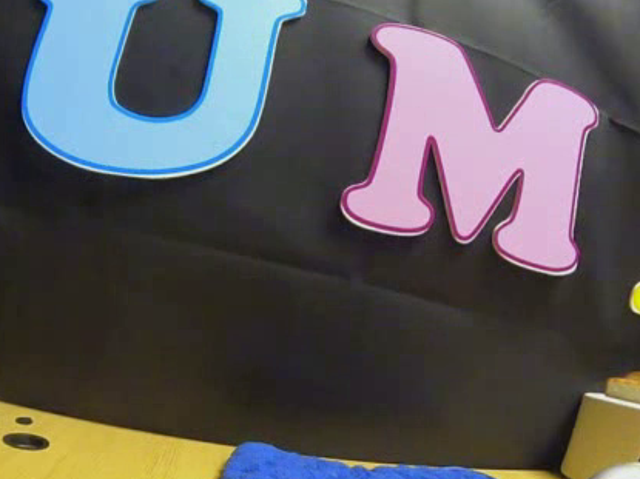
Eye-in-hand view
Comparing how far pixel [185, 66] and pixel [565, 356] are from the camera, the nearer is pixel [185, 66].
From where the picture was taken, the white box-like appliance located at [616, 433] is about 619 millimeters away.
Between pixel [427, 221] and the white box-like appliance located at [616, 433], the distance is 475 millimeters.
In the real scene, pixel [176, 74] and pixel [616, 293] are separated by 744 millimeters, point to point.
